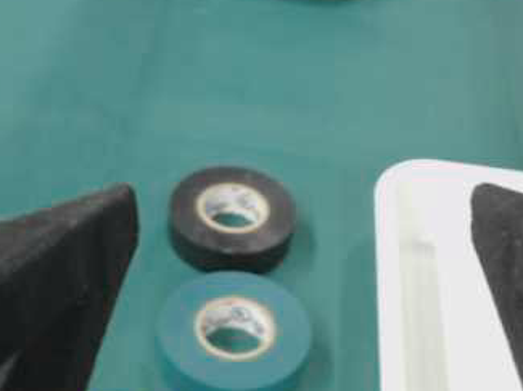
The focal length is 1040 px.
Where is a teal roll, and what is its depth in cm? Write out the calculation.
Position in the image: (232, 332)
Edge pixels: (159, 317), (303, 365)
Span in pixels = √((303 − 159)² + (365 − 317)²) = 152 px
True span ≈ 6.8 cm
Distance from the camera = focal length × true span / span in pixels = 1040 × 6.8 / 152 = 46.5 cm
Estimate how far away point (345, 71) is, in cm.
67.0
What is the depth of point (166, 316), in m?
0.47
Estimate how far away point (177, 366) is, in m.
0.45
